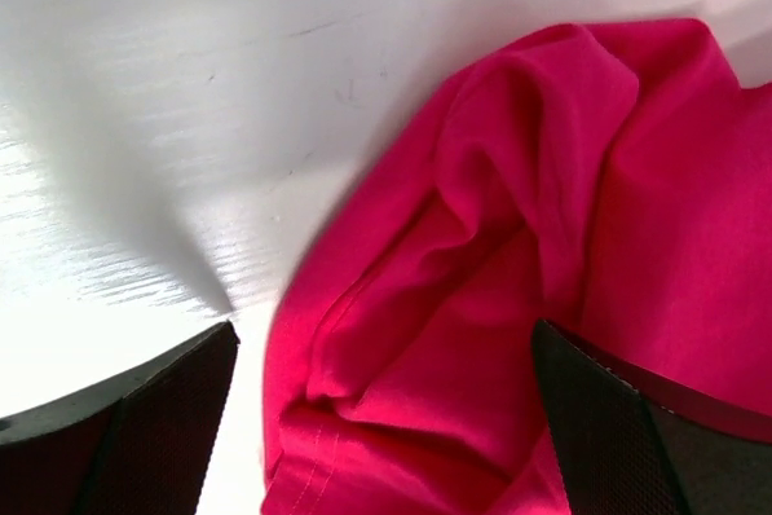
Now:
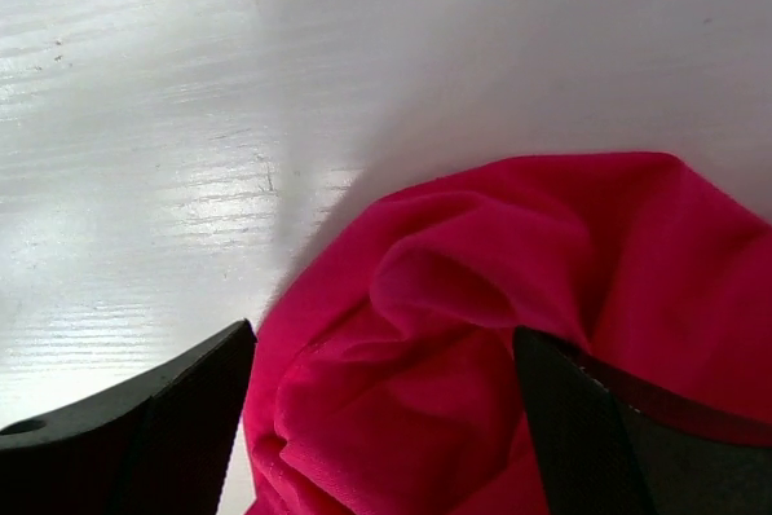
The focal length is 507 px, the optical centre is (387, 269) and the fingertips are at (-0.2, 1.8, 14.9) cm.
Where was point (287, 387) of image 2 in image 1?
[330, 338]
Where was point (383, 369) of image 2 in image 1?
[446, 283]
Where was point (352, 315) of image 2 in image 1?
[416, 222]
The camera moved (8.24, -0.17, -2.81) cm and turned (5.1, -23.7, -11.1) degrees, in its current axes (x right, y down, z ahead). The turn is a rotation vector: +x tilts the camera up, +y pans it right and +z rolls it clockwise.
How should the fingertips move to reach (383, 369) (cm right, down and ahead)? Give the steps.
Same point in image 1: (446, 283)
Lens distortion: small
With the camera's turn undone = (446, 283) rotated by (-5.1, 23.7, 11.1) degrees = (674, 370)
Parallax in x = 674 - 383 = 291 px
Pixels from centre = 674 - 387 = 287 px
Depth = (focal length · move right - pixels from centre · move ahead) / parallax = (507 · 8.24 - 287 · (-2.81)) / 291 = (4177.68 - (-806.47)) / 291 = 4984.15 / 291 = 17.1 cm
Right of the camera = (x - centre x) · depth / focal length = (383 - 387) · 17.1 / 507 = -0.1 cm
Down from the camera = (y - centre y) · depth / focal length = (369 - 269) · 17.1 / 507 = 3.4 cm
From the fingertips = (right, down, depth) - fingertips = (-0.1, 3.4, 17.1) - (-0.2, 1.8, 14.9) = (0.1, 1.6, 2.2) cm
Between the fingers? no
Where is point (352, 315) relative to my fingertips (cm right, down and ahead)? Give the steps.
Same point in image 1: (416, 222)
Lens distortion: small
With the camera's turn undone = (416, 222) rotated by (-5.1, 23.7, 11.1) degrees = (649, 294)
Parallax in x = 649 - 352 = 297 px
Pixels from centre = 649 - 387 = 262 px
Depth = (focal length · move right - pixels from centre · move ahead) / parallax = (507 · 8.24 - 262 · (-2.81)) / 297 = (4177.68 - (-736.22)) / 297 = 4913.9 / 297 = 16.5 cm
Right of the camera = (x - centre x) · depth / focal length = (352 - 387) · 16.5 / 507 = -1.1 cm
Down from the camera = (y - centre y) · depth / focal length = (315 - 269) · 16.5 / 507 = 1.5 cm
From the fingertips = (right, down, depth) - fingertips = (-1.1, 1.5, 16.5) - (-0.2, 1.8, 14.9) = (-0.9, -0.3, 1.6) cm
Between the fingers? maybe
